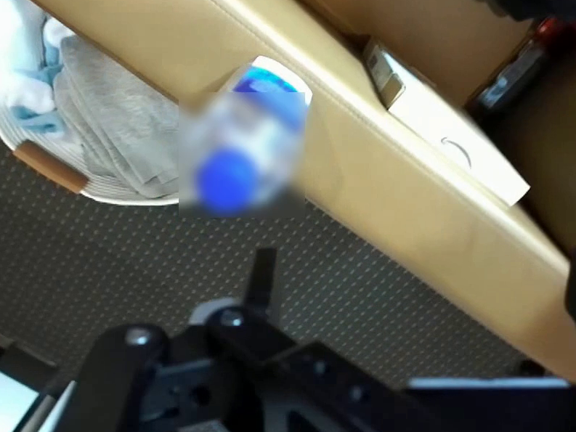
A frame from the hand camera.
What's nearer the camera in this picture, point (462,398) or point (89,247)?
Point (462,398)
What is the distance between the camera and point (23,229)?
44.0 in
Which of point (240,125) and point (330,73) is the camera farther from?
Point (330,73)
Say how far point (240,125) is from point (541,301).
12.8 in
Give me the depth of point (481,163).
17.8 in
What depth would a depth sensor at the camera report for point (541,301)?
18.3 in
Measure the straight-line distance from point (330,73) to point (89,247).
33.3 in
